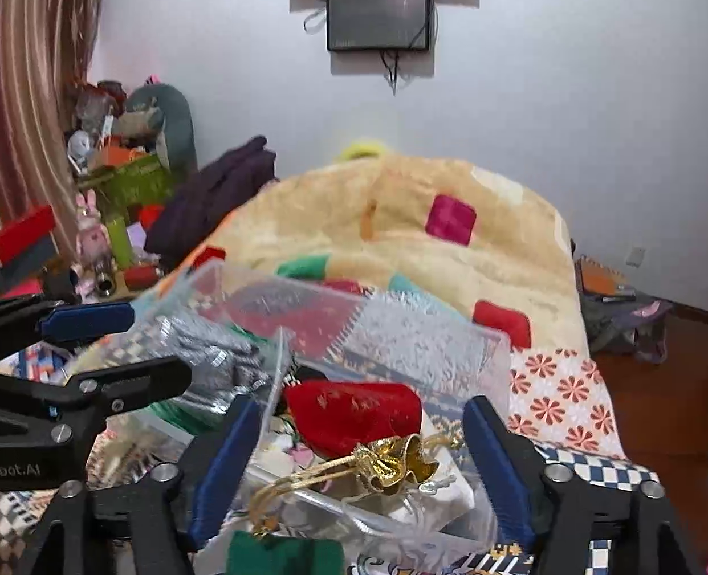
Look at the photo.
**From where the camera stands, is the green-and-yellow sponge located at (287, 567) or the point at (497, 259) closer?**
That would be the green-and-yellow sponge located at (287, 567).

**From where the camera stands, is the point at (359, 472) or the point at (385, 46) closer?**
That would be the point at (359, 472).

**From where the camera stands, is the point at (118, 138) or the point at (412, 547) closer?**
That would be the point at (412, 547).

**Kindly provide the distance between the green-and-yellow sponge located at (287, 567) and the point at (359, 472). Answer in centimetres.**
Best guess: 7.2cm.

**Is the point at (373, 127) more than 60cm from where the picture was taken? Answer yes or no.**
Yes

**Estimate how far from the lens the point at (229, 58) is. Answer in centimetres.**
It's roughly 132.6cm from the lens.

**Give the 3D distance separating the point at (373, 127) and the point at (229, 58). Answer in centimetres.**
About 77.8cm, straight-line.

